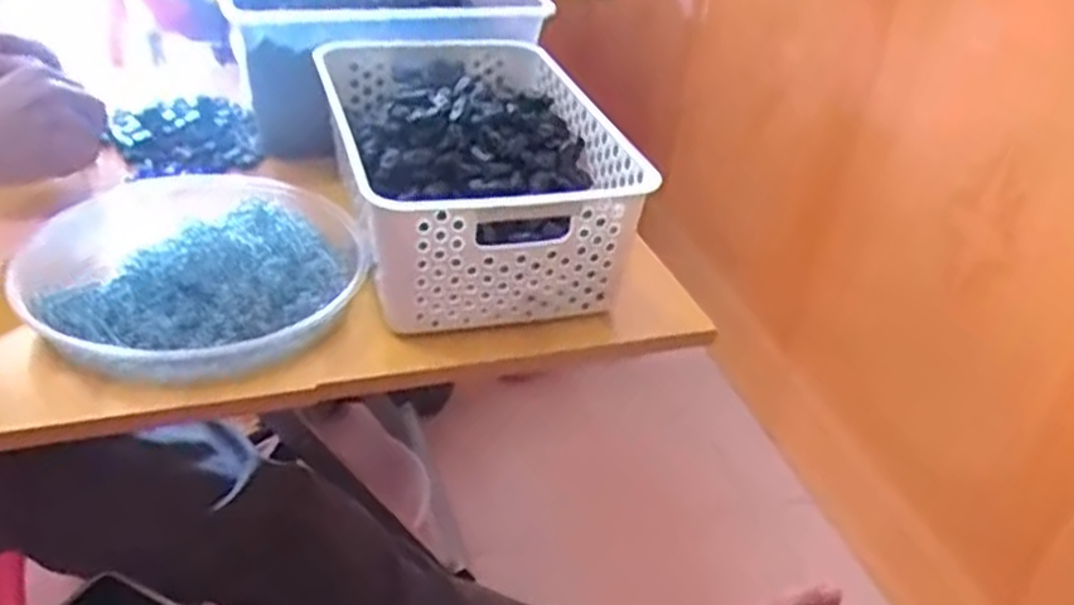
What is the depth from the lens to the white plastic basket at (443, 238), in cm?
73.3
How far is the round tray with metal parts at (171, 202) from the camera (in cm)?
65.1
